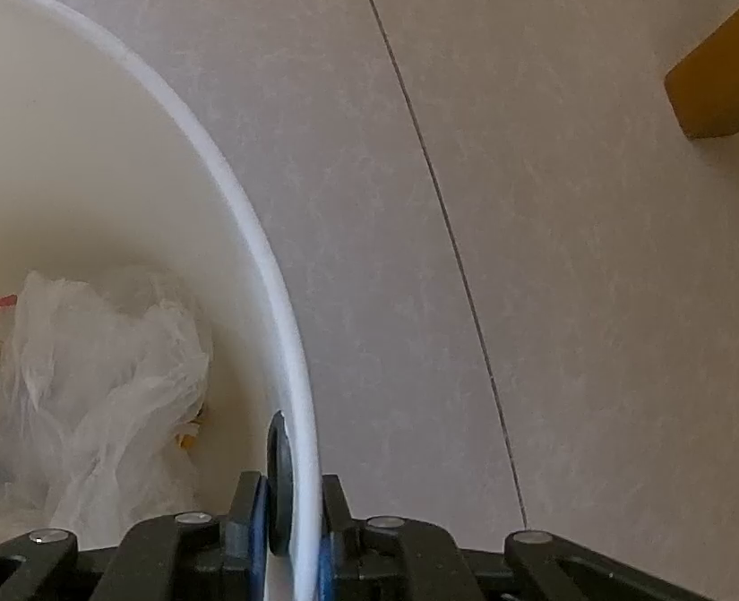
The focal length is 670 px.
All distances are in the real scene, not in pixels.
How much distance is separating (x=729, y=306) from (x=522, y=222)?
15.8 centimetres

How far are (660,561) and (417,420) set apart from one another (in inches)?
7.01

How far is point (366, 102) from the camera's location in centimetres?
38.5

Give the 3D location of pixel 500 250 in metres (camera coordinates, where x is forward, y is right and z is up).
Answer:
(0.377, 0.075, 0.029)

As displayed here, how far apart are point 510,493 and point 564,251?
5.68 inches

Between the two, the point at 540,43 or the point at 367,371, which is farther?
the point at 540,43

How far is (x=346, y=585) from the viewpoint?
3.43 inches

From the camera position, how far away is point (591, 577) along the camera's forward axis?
0.08 meters

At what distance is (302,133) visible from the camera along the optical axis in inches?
14.73

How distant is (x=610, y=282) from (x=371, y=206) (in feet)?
0.49

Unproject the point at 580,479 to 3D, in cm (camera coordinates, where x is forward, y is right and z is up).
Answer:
(35.6, 12.1, -10.0)

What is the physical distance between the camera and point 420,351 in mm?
357

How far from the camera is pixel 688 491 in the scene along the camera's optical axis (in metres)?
0.37

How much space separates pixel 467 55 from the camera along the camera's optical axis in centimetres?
40.4

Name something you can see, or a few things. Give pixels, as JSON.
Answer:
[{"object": "white bin", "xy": [290, 369]}, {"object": "plastic bag", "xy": [98, 396]}]

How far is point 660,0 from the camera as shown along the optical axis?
1.473 ft
